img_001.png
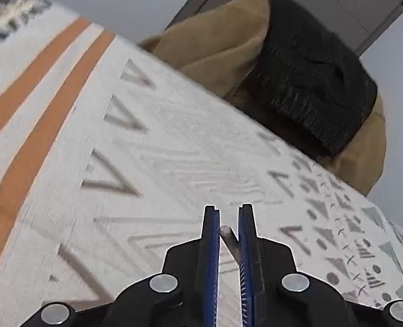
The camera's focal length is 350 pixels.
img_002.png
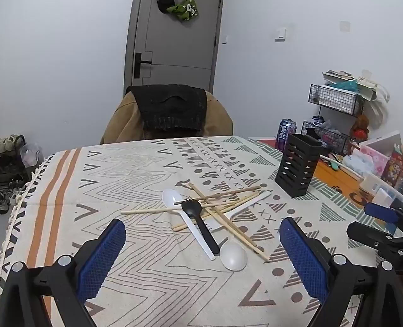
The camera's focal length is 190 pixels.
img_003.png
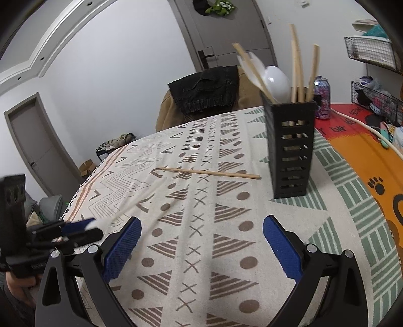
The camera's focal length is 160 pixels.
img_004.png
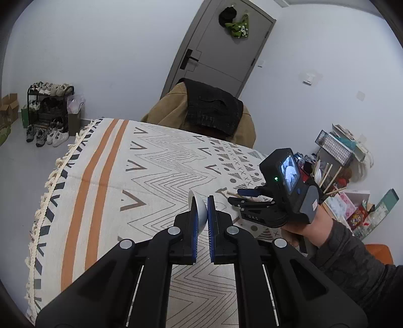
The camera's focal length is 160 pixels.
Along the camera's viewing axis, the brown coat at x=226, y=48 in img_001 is 523 mm out.
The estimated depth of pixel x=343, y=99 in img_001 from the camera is 591 mm.
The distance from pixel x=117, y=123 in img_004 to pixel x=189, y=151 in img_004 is 237 mm.
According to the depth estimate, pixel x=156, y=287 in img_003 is 135 mm from the camera.
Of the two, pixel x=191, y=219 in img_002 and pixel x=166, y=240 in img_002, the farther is pixel x=191, y=219 in img_002.
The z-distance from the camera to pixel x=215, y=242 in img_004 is 70 mm.
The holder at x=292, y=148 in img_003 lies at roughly 138 mm from the camera.
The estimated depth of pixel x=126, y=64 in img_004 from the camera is 1191 mm.
